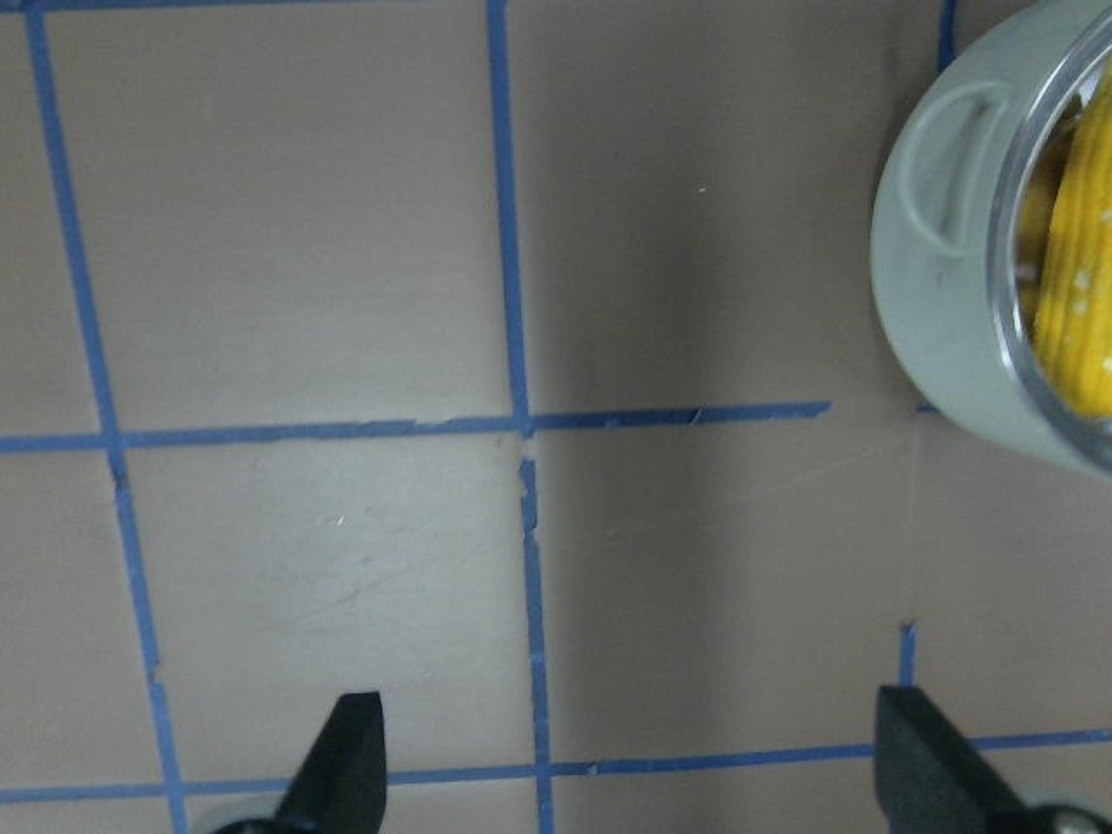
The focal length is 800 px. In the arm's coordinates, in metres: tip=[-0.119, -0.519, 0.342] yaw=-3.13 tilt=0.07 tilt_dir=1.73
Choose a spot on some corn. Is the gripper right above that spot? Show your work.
Corn: pixel (1074, 294)
Where the gripper would land: (575, 415)
Error right in the image ≈ 0.253 m
Error up in the image ≈ 0.073 m
Image right, in the arm's axes = (cos(yaw), sin(yaw)) = (cos(-3.13), sin(-3.13)) = (-1.000, -0.012)
Image up, in the arm's axes = (-sin(yaw), cos(yaw)) = (0.012, -1.000)
Move = error right × image right + error up × image up = 0.253 × (-1.000, -0.012) + 0.073 × (0.012, -1.000) = (-0.252, -0.076) m
Goal = tip + move = (-0.119, -0.519) + (-0.252, -0.076) = (-0.371, -0.595) m
Distance to move = √((-0.252)² + (-0.076)²) = 0.263 m
Lined up (within 0.02 m)? 0.263 ≥ 0.02, so no
